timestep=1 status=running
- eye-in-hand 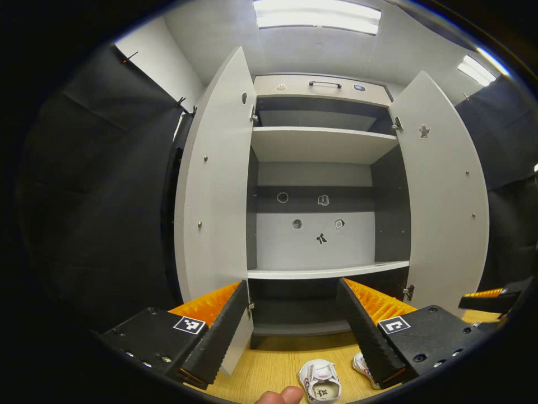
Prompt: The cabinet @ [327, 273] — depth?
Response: about 36.6 centimetres

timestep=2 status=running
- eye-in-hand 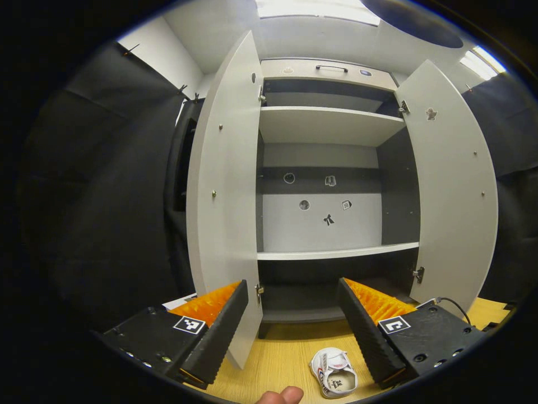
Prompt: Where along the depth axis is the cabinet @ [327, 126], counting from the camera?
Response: about 52.2 centimetres

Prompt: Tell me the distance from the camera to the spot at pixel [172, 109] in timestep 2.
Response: about 83.5 centimetres

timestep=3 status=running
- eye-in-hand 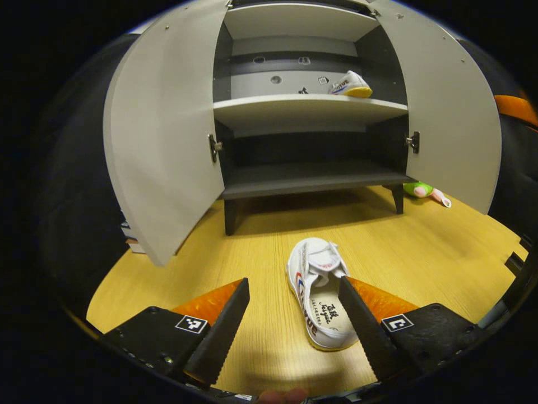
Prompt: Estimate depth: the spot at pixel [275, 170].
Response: about 47.8 centimetres

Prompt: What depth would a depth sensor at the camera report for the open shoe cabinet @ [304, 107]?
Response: about 32.4 centimetres

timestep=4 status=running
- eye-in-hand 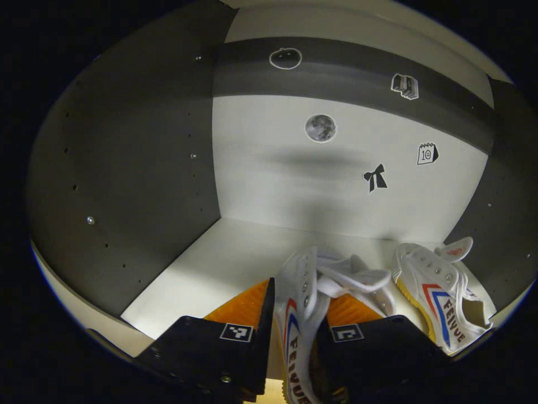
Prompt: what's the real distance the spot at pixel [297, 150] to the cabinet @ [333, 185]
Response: about 7.7 centimetres

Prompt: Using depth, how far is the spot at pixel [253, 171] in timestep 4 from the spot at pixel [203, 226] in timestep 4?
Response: about 12.7 centimetres

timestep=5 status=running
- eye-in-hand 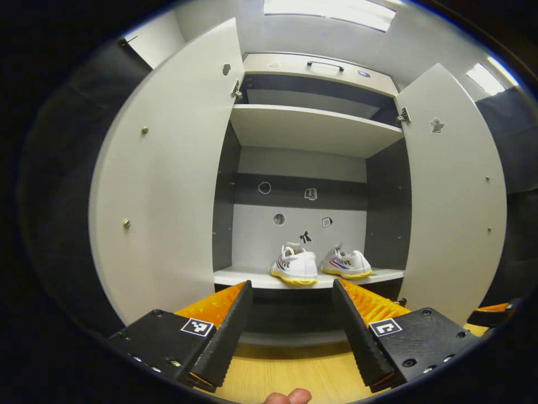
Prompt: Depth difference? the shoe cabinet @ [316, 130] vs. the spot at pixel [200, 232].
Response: about 17.6 centimetres

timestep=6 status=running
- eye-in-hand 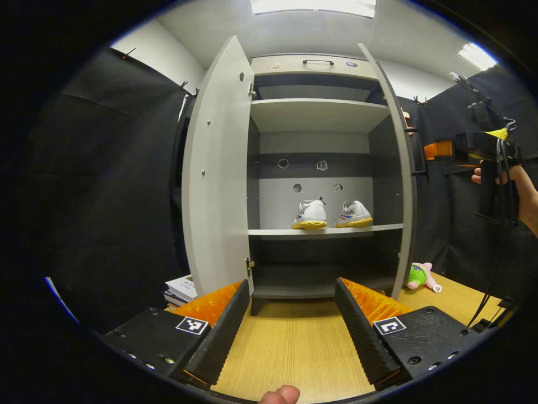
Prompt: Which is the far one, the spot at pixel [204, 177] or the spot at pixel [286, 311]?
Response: the spot at pixel [286, 311]

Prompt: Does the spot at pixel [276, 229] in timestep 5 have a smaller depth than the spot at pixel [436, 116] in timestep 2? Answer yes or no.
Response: no

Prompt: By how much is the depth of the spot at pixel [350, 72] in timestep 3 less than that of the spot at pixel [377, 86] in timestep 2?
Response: 17.3 centimetres

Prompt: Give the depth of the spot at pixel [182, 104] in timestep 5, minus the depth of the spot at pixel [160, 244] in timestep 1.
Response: -61.0 centimetres

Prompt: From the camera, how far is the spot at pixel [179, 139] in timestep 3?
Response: about 19.9 centimetres

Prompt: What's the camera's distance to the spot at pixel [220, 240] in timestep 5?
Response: about 43.8 centimetres

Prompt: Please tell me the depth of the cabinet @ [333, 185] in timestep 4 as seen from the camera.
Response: about 24.4 centimetres

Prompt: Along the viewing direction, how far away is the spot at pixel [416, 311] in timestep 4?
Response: about 11.0 centimetres

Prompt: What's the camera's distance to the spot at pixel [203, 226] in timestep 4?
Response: about 27.4 centimetres

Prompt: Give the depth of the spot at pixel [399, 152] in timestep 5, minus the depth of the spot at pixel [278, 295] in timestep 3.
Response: 15.8 centimetres

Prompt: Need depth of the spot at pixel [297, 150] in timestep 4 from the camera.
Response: about 22.8 centimetres

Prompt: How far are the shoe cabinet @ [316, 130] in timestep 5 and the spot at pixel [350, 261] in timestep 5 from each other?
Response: about 39.6 centimetres

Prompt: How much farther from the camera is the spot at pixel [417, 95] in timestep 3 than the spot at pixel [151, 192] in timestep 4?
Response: 6.6 centimetres

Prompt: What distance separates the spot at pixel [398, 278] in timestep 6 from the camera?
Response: about 36.3 centimetres

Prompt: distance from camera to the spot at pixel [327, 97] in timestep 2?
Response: about 54.7 centimetres

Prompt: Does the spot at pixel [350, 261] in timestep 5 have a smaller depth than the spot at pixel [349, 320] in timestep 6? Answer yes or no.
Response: no

